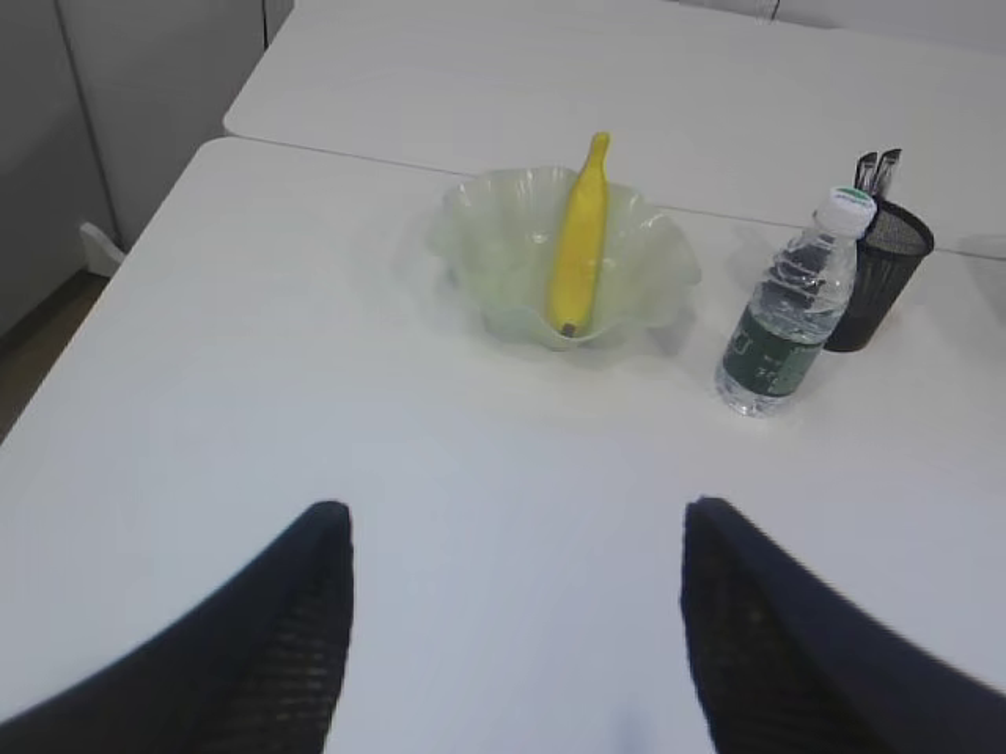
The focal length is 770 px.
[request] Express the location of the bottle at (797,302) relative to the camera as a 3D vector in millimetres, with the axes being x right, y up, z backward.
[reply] (194, 32, -512)
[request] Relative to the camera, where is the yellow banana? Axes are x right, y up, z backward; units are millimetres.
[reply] (65, 93, -639)
